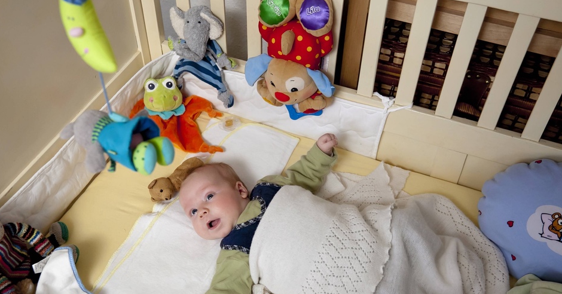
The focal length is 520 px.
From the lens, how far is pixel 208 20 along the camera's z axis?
156cm

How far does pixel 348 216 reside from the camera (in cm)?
129

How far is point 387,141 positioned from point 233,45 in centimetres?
74

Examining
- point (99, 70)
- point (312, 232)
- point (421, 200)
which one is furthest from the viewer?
point (421, 200)

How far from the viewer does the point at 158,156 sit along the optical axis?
822mm

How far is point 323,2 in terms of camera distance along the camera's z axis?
4.36 feet

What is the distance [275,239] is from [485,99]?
0.72 metres

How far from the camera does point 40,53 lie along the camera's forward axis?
130cm

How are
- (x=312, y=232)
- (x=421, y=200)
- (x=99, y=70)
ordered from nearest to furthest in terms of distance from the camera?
(x=99, y=70) → (x=312, y=232) → (x=421, y=200)

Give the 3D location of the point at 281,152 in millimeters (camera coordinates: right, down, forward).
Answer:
(0, 18, 1653)

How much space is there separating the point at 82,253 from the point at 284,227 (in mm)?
569

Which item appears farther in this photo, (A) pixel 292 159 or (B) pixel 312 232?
(A) pixel 292 159

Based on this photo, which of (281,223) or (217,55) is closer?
(281,223)

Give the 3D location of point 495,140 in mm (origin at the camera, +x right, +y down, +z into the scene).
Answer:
(580, -18, 1436)

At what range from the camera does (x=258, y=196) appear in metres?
1.38

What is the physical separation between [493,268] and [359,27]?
0.73 metres

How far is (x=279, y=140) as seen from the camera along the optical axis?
1.68 meters

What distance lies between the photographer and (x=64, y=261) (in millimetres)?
1230

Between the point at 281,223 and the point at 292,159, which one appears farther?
the point at 292,159

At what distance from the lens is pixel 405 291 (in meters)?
1.21

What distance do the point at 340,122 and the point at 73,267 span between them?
866 millimetres

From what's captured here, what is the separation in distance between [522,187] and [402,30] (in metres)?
0.55

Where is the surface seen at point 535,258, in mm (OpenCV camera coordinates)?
(623, 273, 1299)
